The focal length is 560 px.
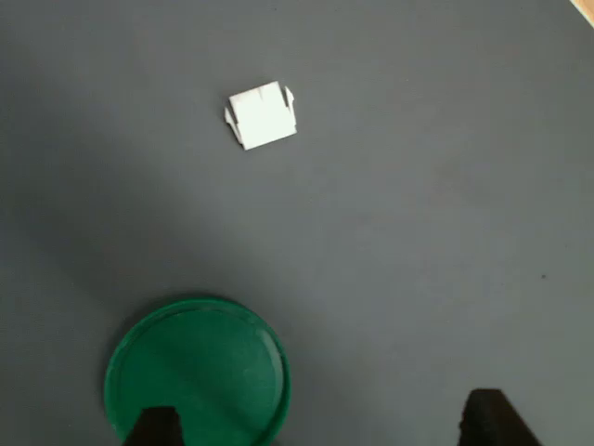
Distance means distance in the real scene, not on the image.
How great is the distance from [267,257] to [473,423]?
181 mm

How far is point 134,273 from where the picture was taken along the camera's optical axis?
270mm

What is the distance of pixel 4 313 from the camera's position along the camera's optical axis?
10.50 inches

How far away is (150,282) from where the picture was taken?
271mm

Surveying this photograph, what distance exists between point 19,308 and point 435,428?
0.707 feet

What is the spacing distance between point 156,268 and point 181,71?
0.305 feet

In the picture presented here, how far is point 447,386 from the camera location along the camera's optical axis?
11.58 inches

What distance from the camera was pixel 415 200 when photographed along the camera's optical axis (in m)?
0.28

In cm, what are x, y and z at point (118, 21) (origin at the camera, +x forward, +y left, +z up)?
(25.5, 8.1, 9.1)

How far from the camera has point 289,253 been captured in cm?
27.6

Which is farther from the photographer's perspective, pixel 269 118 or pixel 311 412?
pixel 311 412

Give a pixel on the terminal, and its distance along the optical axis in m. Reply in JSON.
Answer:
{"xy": [262, 115], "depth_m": 0.256}

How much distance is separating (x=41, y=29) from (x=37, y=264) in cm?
10.6

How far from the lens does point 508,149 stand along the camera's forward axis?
28.2 centimetres

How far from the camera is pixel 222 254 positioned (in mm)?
273

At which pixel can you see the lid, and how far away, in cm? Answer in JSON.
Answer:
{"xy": [197, 371], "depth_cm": 27.5}

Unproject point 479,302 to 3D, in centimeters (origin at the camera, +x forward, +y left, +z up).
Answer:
(29.0, -9.3, -4.0)
